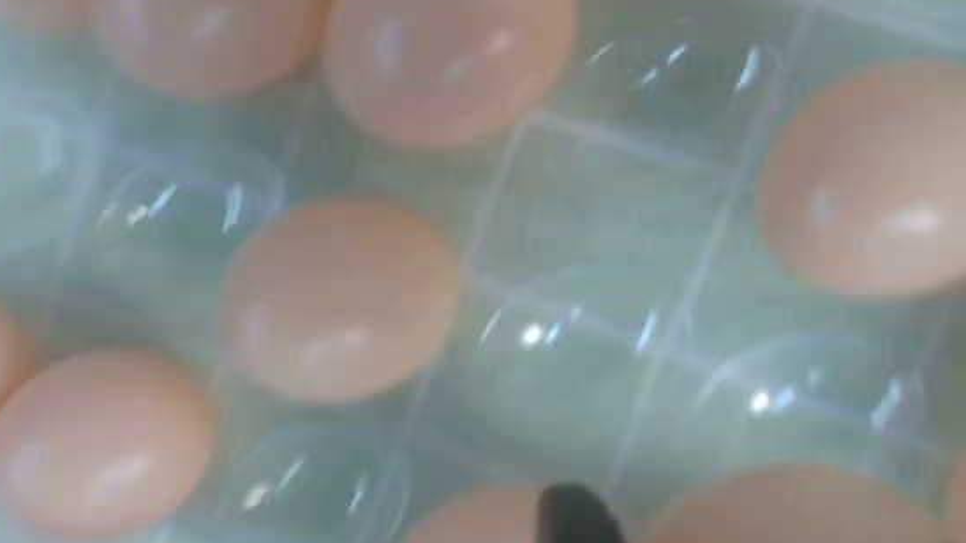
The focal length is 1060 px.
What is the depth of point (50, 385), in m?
0.233
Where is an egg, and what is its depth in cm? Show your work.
Position in the image: (103, 446)
Endpoints: (101, 353), (101, 538)
Span in pixels = 538 - 353 = 185 px
Real span: about 4.1 cm
Distance = focal length * real span / span in pixels = 1060 * 4.1 / 185 = 23.5 cm
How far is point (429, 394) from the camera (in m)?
0.237
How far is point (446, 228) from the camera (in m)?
0.229
